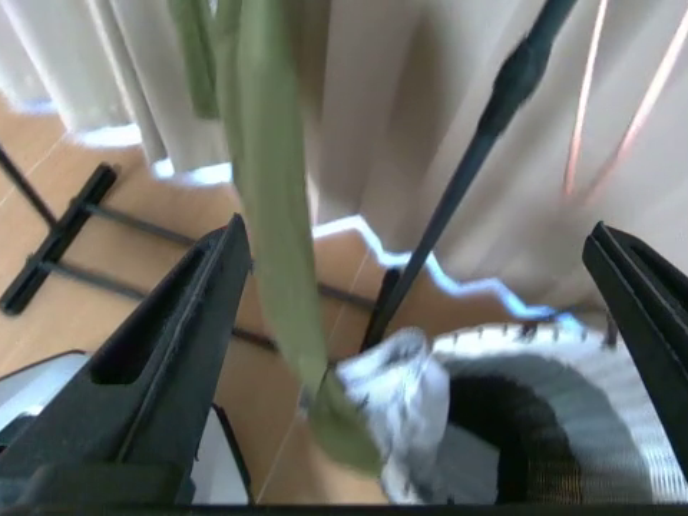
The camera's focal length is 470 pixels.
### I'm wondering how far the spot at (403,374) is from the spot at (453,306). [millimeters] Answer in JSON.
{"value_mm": 576}

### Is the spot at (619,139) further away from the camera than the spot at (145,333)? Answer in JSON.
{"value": true}

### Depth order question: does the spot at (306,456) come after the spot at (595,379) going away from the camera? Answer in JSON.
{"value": true}

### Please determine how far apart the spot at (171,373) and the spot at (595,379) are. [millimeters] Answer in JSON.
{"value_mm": 831}

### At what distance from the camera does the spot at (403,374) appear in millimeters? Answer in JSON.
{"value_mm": 578}

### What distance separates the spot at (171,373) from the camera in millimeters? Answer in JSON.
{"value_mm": 116}

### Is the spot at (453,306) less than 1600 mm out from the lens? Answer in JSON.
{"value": true}

